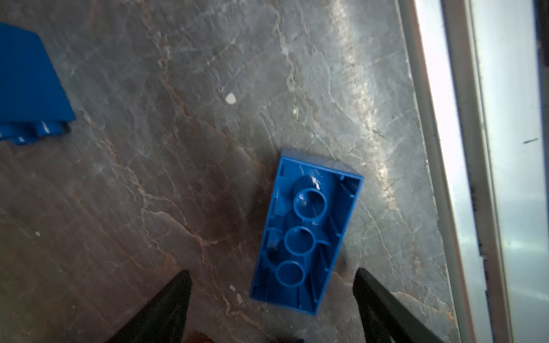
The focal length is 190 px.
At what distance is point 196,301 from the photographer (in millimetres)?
122

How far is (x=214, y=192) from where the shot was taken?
0.103 m

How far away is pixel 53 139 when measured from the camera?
0.104 metres

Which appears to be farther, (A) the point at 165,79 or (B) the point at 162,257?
(B) the point at 162,257

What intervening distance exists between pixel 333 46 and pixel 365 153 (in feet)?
0.152

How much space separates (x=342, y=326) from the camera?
0.116 metres

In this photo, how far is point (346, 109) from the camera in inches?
3.42

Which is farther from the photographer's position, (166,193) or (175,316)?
(166,193)

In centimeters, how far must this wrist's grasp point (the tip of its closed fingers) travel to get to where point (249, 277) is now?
2.5

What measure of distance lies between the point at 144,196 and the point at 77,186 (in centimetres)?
4.0

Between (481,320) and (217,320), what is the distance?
0.501 ft

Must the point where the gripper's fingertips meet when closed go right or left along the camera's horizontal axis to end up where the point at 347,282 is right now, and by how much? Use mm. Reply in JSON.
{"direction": "right", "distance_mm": 43}

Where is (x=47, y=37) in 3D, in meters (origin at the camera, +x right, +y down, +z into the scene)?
(-0.106, -0.058, 0.091)

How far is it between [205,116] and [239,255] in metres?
0.074

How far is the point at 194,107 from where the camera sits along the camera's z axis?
0.093 meters

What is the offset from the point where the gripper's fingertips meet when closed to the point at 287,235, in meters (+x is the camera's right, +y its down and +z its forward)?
(0.007, -0.025, -0.013)

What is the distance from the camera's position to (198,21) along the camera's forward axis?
8.4cm

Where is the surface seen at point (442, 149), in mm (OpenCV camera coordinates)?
(77, -9, 87)

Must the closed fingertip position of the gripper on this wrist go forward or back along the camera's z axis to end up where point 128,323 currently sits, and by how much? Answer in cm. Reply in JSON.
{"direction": "back", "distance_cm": 3.1}

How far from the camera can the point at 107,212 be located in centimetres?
11.2

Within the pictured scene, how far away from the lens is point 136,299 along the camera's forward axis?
0.126 m

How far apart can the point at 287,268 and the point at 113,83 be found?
0.384 ft

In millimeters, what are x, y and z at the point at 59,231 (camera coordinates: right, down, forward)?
(-131, 35, 118)

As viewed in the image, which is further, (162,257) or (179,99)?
(162,257)
